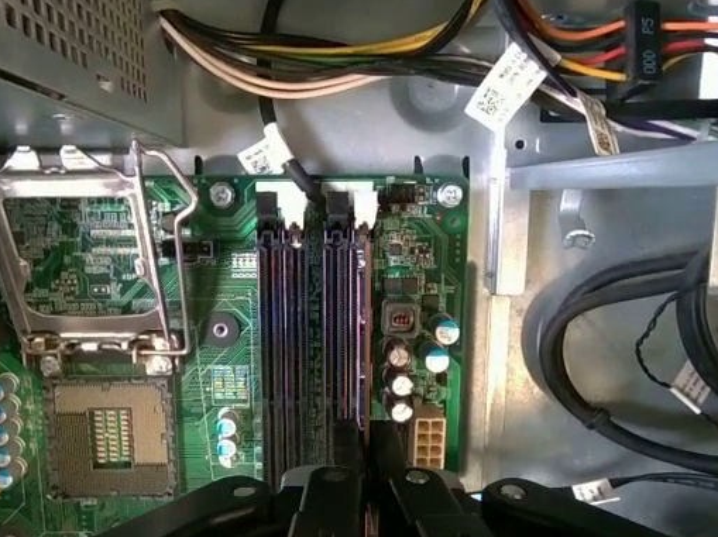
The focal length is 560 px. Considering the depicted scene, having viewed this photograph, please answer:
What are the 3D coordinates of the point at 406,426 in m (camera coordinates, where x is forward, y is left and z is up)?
(0.182, -0.016, -0.052)

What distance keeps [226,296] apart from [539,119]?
11.7 cm

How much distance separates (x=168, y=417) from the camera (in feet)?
0.587

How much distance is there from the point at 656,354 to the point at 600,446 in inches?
1.57

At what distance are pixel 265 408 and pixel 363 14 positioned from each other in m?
0.130

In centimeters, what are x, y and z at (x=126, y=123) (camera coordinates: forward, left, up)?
(12.3, 5.2, 3.3)

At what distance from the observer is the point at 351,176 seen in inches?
7.09

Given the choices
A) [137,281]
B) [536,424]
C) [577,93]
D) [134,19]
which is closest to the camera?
[134,19]

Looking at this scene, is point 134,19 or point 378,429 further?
point 378,429

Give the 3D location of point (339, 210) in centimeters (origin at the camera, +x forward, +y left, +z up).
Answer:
(16.5, 0.6, 1.7)

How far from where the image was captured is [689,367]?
209 millimetres

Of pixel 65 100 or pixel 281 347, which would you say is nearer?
pixel 65 100

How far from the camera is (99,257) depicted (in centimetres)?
17.3

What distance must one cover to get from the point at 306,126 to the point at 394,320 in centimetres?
6.9

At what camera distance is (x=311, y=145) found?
183mm

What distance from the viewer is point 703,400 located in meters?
0.209

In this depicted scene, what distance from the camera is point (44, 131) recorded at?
12.1cm

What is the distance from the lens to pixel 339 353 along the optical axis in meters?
0.173

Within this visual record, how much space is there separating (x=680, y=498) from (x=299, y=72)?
207mm

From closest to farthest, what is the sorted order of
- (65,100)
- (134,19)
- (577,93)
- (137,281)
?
1. (65,100)
2. (134,19)
3. (577,93)
4. (137,281)

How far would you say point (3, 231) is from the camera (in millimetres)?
152

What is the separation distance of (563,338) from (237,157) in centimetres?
13.1

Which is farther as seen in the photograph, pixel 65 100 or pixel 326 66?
pixel 326 66
